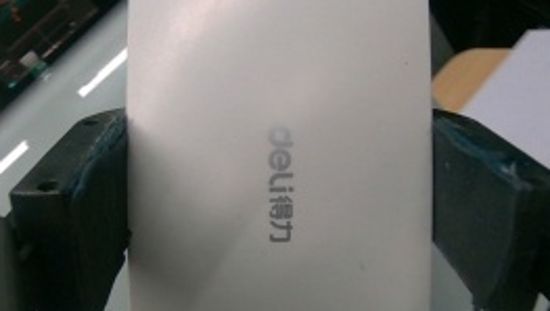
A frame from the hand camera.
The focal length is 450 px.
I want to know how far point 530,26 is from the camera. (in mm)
1208
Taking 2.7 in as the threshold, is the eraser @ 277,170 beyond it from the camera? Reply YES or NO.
YES
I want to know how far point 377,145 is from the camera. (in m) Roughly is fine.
0.10
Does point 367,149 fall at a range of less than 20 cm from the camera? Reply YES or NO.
YES
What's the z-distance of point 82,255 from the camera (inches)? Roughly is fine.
3
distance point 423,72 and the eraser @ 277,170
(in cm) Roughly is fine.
4
